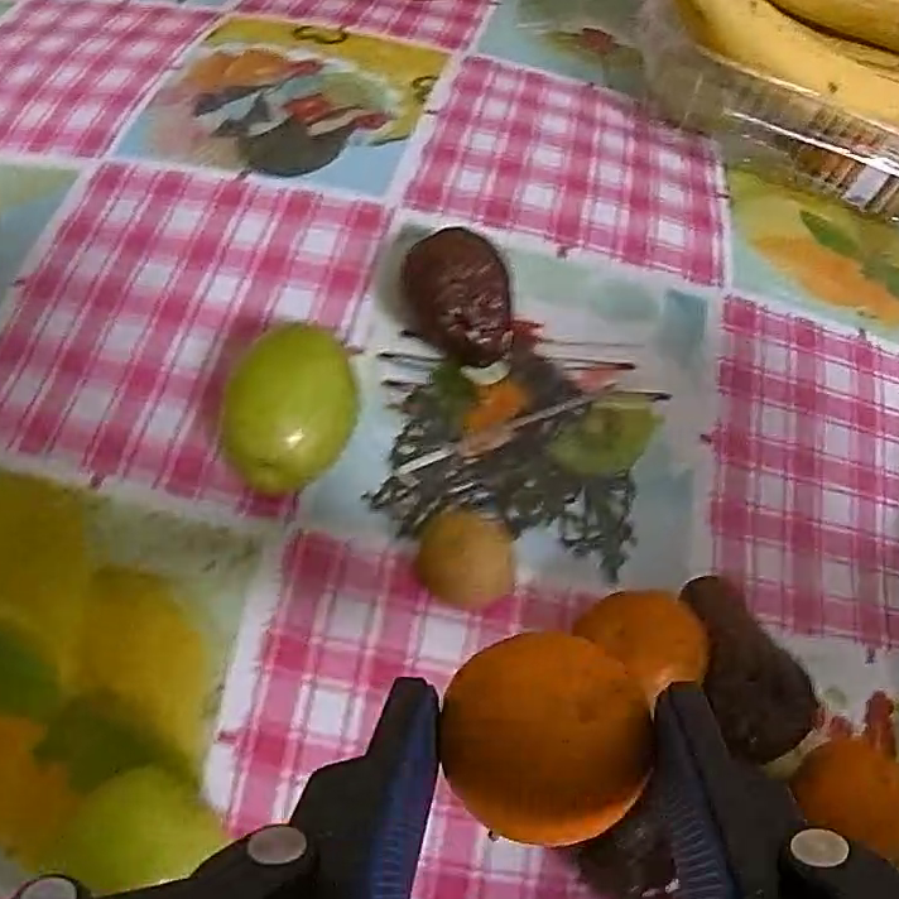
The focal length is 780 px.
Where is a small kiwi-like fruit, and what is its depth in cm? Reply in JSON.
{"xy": [465, 557], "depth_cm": 19.7}
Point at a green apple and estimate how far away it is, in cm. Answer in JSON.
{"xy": [288, 405], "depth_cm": 19.1}
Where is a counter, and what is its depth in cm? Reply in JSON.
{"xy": [563, 163], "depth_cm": 29.2}
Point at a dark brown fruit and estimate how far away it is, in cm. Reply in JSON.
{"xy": [759, 681], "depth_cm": 19.2}
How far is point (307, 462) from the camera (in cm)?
19.4
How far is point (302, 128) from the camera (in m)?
0.272
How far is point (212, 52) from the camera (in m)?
0.285
